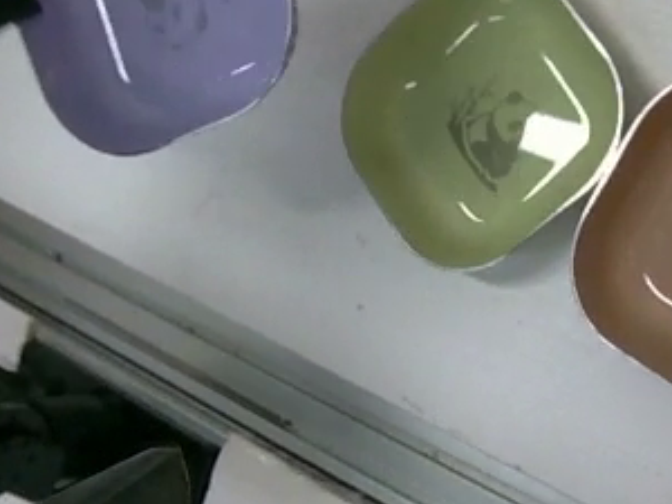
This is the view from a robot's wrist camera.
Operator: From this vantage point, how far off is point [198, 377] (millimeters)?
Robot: 617
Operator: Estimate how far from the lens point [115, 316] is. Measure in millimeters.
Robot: 665
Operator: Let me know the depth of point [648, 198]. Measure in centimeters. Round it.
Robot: 43
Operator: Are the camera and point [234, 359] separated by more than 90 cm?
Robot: No
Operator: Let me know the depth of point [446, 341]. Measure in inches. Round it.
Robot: 20
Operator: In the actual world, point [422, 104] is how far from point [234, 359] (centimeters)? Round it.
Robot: 21
